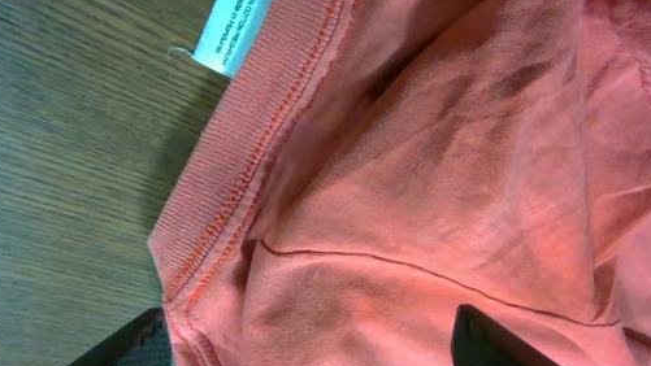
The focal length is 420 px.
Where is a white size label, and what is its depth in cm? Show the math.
Location: (238, 9)
Edges: (215, 1), (262, 22)
Apparent size = sqrt((262 - 215)**2 + (22 - 1)**2) = 51 px
Physical size ~ 1.4 cm
Depth = focal length * physical size / apparent size = 420 * 1.4 / 51 = 11.5 cm
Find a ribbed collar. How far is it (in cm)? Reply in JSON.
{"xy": [248, 152], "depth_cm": 13.4}
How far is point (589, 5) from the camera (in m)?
0.141
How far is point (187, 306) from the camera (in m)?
0.146
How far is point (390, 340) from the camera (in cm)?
17.2
